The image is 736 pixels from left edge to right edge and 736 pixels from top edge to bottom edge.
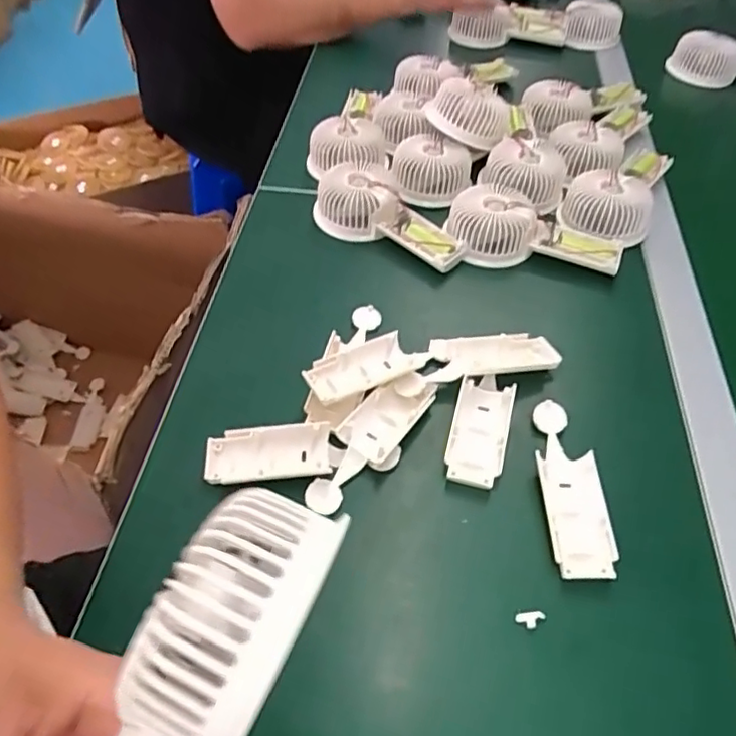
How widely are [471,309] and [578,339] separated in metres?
0.10

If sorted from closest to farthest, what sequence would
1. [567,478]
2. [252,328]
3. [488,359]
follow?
[567,478]
[488,359]
[252,328]

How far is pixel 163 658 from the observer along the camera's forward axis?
0.604 ft

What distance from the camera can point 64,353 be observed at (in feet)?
3.73

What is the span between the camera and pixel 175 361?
615mm

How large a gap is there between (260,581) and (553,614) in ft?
0.82

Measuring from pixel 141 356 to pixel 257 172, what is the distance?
0.41 meters

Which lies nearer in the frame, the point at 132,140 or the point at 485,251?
the point at 485,251

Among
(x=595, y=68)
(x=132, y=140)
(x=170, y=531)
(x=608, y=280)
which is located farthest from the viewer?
(x=132, y=140)

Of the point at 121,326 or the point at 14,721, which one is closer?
the point at 14,721

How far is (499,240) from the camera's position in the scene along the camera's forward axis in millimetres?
569

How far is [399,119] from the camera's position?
2.208 ft

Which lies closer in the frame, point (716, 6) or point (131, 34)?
point (716, 6)

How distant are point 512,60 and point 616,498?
2.016 ft

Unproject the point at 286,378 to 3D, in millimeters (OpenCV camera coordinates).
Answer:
(-83, 11, 624)

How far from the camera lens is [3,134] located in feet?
5.67

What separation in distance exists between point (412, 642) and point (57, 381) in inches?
35.74

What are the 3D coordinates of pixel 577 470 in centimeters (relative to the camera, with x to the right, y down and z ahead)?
(14.6, 7.1, 43.0)

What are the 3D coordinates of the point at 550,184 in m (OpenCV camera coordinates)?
(0.179, -0.180, 0.604)

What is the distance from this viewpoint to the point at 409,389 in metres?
0.47

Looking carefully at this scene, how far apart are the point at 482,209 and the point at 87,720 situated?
493mm

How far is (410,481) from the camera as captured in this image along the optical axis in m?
0.44

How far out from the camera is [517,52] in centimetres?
82.0
